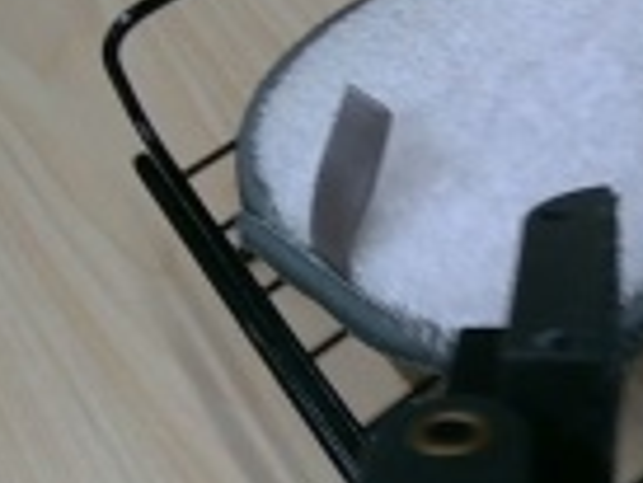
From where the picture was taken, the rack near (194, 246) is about 7.6 inches away.
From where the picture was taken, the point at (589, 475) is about 2.9 inches away.
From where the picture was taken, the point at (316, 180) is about 6.8 inches away.
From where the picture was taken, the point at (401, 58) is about 7.5 inches away.
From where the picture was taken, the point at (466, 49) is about 7.3 inches away.
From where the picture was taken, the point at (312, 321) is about 8.9 inches away.
